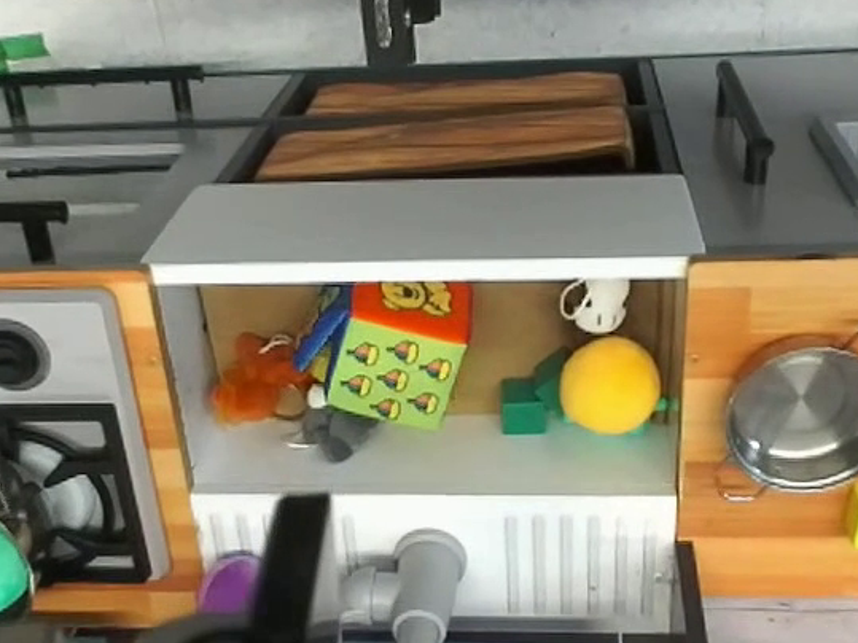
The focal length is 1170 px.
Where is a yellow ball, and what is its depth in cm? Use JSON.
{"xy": [608, 389], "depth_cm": 78.7}
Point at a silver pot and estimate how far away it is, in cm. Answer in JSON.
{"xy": [814, 397], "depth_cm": 73.3}
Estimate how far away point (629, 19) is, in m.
1.194
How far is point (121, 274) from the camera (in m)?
0.747
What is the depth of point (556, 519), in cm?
80.1
